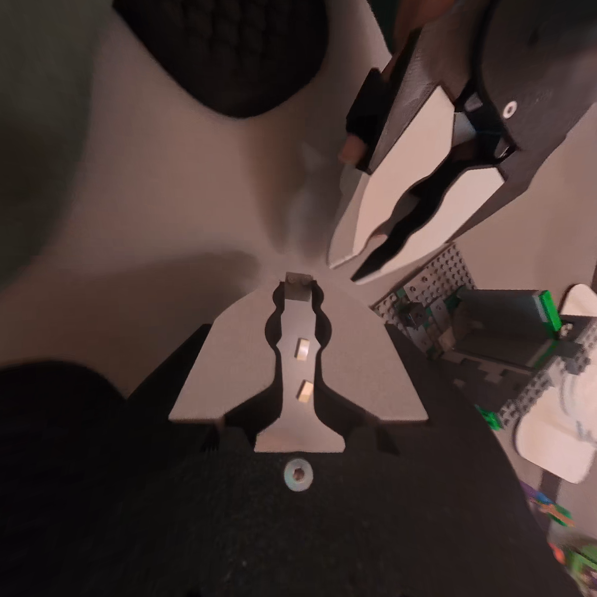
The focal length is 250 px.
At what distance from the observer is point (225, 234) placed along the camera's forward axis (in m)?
0.178

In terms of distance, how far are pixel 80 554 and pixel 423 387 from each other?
7.9cm

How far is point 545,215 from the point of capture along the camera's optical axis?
0.961 ft

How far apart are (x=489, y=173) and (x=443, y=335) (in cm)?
15.6

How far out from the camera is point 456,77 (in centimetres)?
10.1

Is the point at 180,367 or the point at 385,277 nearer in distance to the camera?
the point at 180,367

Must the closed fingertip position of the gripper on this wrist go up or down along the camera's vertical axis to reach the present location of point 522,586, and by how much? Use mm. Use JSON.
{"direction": "down", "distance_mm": 52}

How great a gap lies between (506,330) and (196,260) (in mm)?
262

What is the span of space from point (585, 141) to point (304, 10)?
383 millimetres

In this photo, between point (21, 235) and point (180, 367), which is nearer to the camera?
point (180, 367)

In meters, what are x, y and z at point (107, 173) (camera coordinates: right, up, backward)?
(-0.117, 0.077, -0.154)

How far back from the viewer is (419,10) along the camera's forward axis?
11.7 cm

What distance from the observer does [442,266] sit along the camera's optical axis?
238 millimetres

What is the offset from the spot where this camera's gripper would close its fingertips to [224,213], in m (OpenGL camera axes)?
(-0.053, 0.051, -0.033)

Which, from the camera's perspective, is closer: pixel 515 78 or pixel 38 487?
pixel 515 78

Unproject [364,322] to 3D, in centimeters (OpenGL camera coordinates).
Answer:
(2.5, -0.9, -9.6)

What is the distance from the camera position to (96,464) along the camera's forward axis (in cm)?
5.4

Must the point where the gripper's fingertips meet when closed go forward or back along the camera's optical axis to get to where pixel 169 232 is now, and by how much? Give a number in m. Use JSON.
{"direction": "forward", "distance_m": 0.022}

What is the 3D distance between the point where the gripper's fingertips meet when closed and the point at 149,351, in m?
0.109

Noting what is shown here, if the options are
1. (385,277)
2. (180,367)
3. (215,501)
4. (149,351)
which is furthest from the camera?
(385,277)

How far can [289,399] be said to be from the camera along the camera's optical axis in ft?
0.647

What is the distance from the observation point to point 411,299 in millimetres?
226

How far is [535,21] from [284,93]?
0.453 ft

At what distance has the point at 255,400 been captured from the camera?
0.222 feet

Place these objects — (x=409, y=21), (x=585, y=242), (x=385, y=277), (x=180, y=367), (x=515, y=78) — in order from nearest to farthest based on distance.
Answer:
(x=180, y=367), (x=515, y=78), (x=409, y=21), (x=385, y=277), (x=585, y=242)

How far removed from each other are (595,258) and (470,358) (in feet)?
0.939

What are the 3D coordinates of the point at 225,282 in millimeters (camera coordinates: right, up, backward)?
(-52, 11, -179)
